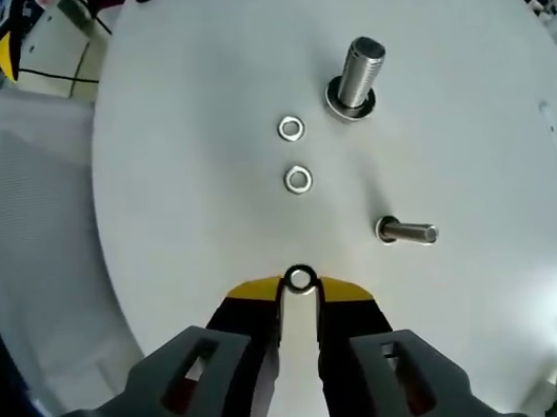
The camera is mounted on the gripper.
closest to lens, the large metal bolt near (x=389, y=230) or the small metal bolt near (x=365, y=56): The small metal bolt
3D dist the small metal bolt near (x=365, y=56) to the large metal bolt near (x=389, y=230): 10.2cm
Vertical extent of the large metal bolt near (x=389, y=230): 6.1cm
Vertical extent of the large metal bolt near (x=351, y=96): 6.7cm
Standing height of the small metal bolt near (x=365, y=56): 6.7cm
